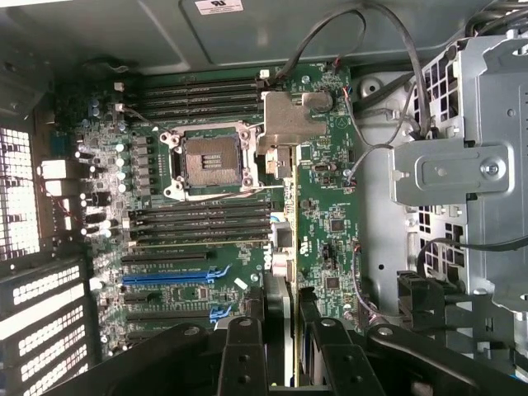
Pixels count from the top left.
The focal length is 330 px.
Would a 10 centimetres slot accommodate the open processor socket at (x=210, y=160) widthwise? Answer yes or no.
Yes.
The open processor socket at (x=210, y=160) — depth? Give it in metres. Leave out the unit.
0.329
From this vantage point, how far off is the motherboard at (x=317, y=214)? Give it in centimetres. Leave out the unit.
32.8
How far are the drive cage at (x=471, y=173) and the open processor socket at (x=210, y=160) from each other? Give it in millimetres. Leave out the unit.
228
